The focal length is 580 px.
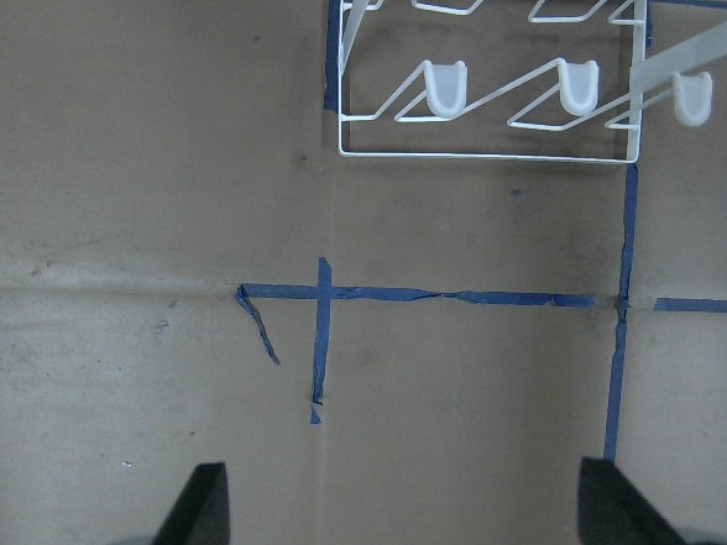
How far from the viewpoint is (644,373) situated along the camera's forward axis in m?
0.470

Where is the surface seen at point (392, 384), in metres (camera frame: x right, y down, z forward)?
(0.023, 0.087, 0.448)

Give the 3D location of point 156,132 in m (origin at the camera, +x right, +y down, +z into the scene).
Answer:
(-0.149, -0.100, 0.411)

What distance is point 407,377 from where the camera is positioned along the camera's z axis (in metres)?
0.449

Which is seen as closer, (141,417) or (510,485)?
(141,417)

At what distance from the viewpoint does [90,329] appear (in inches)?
16.48

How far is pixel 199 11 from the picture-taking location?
1.333 feet

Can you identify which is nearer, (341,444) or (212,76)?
(212,76)

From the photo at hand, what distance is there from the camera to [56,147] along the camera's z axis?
404 millimetres

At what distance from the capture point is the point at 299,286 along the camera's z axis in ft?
1.420

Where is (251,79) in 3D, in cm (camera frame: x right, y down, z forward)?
(-8.1, -14.0, 41.5)

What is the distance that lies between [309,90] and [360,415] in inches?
9.80

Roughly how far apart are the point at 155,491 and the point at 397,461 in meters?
0.186

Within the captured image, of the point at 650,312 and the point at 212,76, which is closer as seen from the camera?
the point at 212,76

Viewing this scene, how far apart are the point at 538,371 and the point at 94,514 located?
359 millimetres

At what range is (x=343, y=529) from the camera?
17.89 inches

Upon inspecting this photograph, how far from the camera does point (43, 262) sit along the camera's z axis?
410 mm

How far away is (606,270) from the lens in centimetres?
45.8

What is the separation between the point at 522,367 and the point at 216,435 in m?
0.243

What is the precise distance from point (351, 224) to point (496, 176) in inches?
4.62

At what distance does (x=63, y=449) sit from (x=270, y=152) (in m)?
0.268

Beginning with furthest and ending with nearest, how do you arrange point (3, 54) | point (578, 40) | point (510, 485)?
point (510, 485)
point (578, 40)
point (3, 54)

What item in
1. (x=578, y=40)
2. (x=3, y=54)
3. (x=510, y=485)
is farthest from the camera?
(x=510, y=485)
